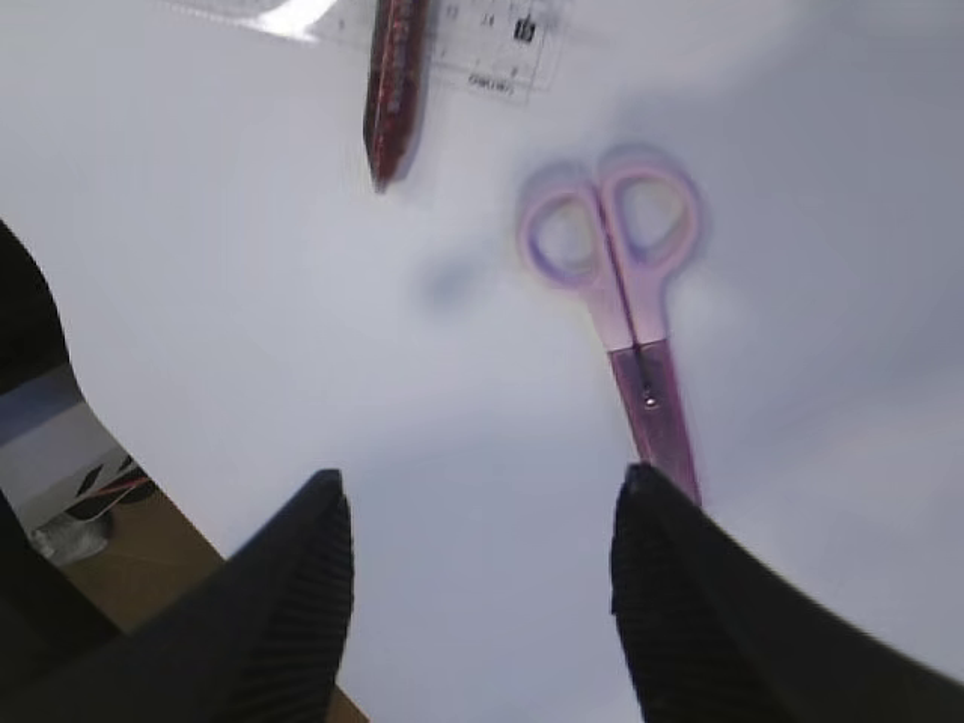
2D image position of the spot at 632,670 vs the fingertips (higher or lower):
lower
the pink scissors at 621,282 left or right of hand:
right
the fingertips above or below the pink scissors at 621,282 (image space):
below
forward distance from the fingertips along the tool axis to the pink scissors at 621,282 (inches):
4.3
